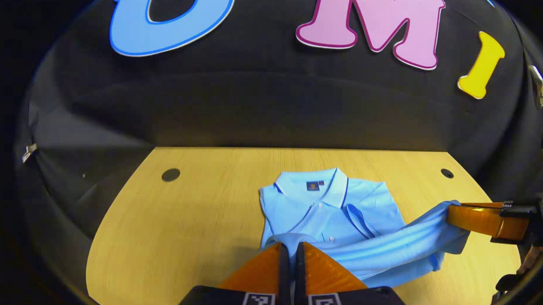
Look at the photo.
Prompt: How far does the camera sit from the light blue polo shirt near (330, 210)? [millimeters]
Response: 335 millimeters

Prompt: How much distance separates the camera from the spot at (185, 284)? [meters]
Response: 0.205 meters

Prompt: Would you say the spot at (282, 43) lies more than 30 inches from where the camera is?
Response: No

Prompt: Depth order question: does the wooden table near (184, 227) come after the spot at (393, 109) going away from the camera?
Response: No

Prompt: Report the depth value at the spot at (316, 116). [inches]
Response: 16.5 inches

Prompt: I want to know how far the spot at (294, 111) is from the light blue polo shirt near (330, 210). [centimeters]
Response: 25.2 centimeters

